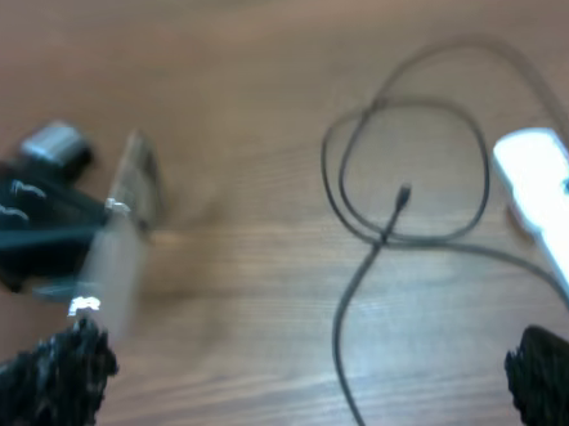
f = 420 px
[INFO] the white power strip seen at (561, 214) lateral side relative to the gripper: Right.
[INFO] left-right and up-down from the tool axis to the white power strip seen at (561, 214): Right 223 millimeters, then down 105 millimeters.
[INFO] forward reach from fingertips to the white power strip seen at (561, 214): 268 millimeters.
